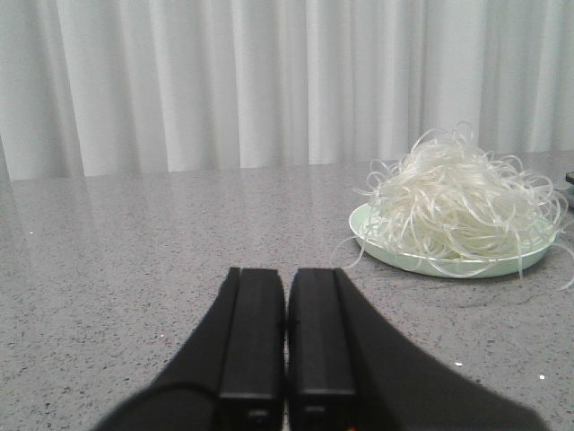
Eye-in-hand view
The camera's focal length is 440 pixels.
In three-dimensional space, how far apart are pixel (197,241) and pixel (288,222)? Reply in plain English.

Around 11cm.

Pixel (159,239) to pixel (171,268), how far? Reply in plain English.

Straight line: 8cm.

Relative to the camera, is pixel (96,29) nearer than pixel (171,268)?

No

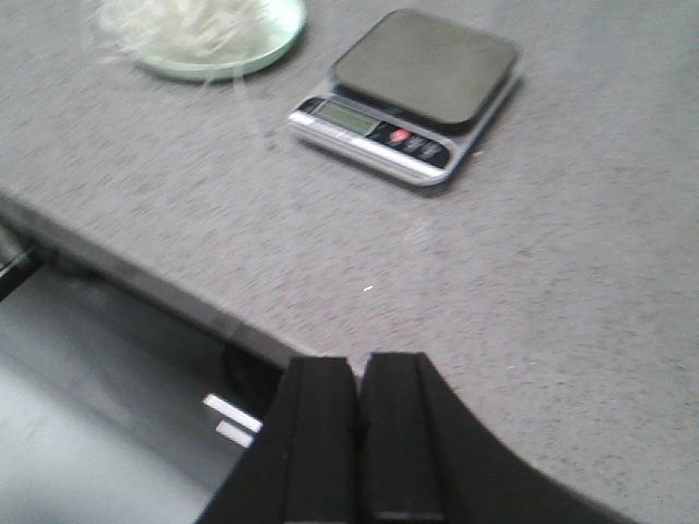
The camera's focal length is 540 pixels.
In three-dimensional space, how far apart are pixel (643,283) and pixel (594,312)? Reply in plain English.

Around 5cm.

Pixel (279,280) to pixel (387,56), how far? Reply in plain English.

Straight line: 24cm.

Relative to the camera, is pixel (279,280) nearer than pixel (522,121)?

Yes

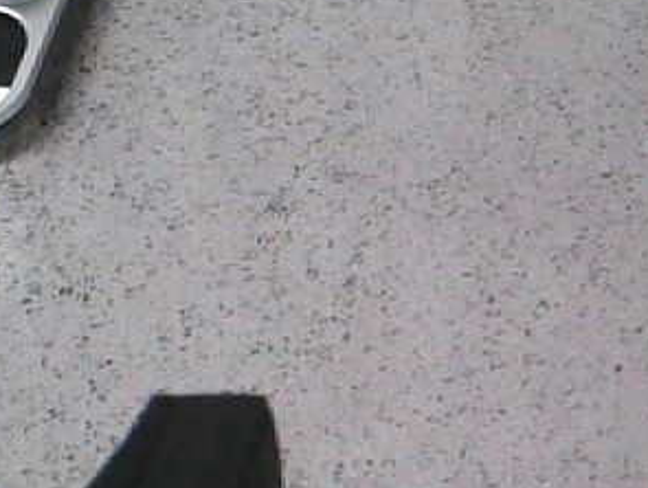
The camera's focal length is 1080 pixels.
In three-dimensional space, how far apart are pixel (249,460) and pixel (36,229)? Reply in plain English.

Around 25cm.

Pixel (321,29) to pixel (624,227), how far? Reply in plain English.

Straight line: 13cm.

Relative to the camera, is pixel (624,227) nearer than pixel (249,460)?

No

